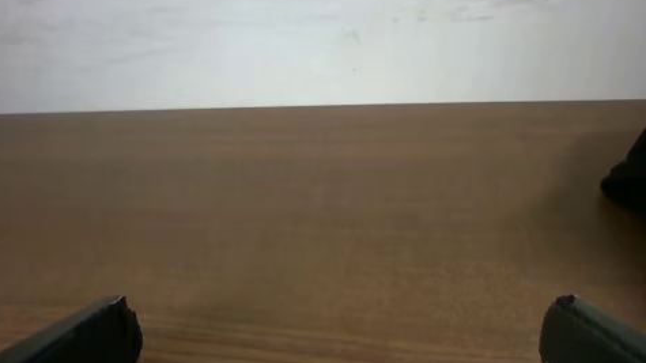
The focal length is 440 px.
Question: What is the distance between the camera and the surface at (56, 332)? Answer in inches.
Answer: ~3.0 in

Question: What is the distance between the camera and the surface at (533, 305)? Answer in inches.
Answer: ~11.9 in

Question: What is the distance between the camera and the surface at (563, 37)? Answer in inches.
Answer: ~20.8 in

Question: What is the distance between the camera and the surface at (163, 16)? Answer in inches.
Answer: ~23.4 in

